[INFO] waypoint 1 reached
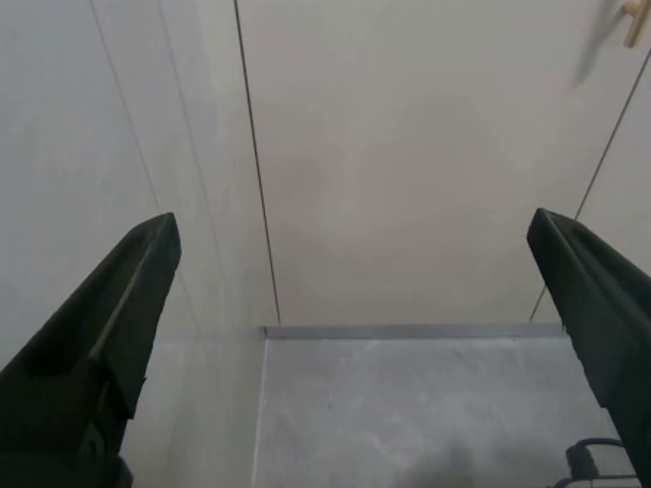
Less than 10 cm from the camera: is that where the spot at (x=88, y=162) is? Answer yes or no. no
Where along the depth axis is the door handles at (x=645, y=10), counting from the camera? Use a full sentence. The photo places the door handles at (x=645, y=10) at a depth of 39.6 cm.
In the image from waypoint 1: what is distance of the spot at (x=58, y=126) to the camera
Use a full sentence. Seen from the camera, the spot at (x=58, y=126) lies at a depth of 18.1 cm.
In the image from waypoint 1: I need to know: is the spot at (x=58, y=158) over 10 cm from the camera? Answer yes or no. yes
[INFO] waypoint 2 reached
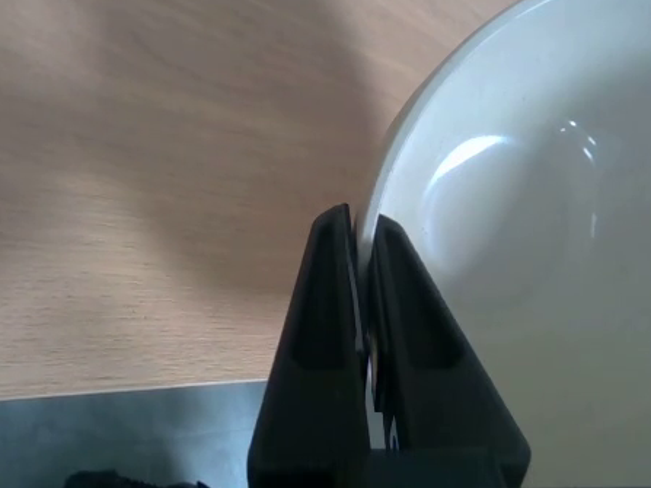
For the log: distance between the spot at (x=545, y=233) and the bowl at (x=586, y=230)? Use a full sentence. The real-world distance between the spot at (x=545, y=233) and the bowl at (x=586, y=230) is approximately 1.5 cm.
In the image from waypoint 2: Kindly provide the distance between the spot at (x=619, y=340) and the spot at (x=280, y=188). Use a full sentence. A string stretched from the spot at (x=619, y=340) to the spot at (x=280, y=188) would measure 13.0 cm.
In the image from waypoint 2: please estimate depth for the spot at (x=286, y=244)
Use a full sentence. The z-distance from the camera to the spot at (x=286, y=244) is 16.9 cm.
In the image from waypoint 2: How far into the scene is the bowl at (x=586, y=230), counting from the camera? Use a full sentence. The distance from the camera to the bowl at (x=586, y=230) is 16.8 cm.
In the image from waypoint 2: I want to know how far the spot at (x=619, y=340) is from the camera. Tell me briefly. The spot at (x=619, y=340) sits 16.4 cm from the camera.
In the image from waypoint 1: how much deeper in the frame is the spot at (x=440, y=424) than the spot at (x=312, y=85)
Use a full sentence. The depth of the spot at (x=440, y=424) minus the depth of the spot at (x=312, y=85) comes out to 26.3 cm.
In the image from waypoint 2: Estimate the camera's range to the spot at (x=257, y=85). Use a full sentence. Seen from the camera, the spot at (x=257, y=85) lies at a depth of 17.3 cm.
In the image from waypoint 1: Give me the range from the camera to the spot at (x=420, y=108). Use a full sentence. Relative to the camera, the spot at (x=420, y=108) sits at a depth of 45.6 cm.
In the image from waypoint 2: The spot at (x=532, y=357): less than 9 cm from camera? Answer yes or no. no
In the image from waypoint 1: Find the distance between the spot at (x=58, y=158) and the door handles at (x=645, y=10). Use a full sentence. The estimated distance from the door handles at (x=645, y=10) to the spot at (x=58, y=158) is 45.8 cm.
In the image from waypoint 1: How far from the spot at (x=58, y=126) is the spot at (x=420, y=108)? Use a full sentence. A straight line from the spot at (x=420, y=108) to the spot at (x=58, y=126) would be 34.6 cm long.
